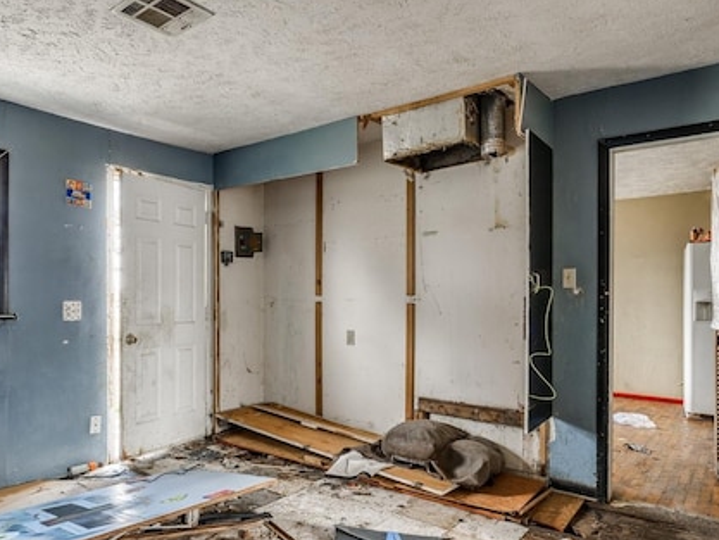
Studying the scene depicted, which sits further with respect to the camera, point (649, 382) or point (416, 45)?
point (649, 382)

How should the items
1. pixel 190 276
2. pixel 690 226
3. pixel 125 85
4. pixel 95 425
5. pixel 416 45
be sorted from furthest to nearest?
pixel 690 226, pixel 190 276, pixel 95 425, pixel 125 85, pixel 416 45

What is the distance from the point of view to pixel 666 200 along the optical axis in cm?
646

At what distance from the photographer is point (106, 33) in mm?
2688

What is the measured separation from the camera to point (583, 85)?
10.7 feet

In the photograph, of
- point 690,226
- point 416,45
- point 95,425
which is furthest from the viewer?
point 690,226

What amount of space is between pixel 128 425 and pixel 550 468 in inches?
131

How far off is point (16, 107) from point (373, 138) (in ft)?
8.70

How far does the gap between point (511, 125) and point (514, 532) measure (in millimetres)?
2625

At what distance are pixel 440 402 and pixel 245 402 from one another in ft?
7.16

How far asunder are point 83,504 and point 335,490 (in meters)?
1.54

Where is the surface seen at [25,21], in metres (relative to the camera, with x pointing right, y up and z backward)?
(-1.62, 1.19, -2.57)

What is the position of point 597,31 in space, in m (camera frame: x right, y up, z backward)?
(1.21, 1.20, -2.61)

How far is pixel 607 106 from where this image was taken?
10.8ft

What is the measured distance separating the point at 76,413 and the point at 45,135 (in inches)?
81.8

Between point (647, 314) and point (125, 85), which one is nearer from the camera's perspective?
point (125, 85)

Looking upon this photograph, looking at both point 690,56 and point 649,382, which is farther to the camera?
point 649,382

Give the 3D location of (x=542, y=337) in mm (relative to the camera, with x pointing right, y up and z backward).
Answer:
(1251, -467, -3359)

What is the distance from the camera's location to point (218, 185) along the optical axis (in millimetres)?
4906

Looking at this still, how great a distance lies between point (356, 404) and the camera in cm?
449

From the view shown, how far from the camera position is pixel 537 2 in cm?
236

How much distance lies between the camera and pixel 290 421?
15.2 feet

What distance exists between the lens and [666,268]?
6.39 m
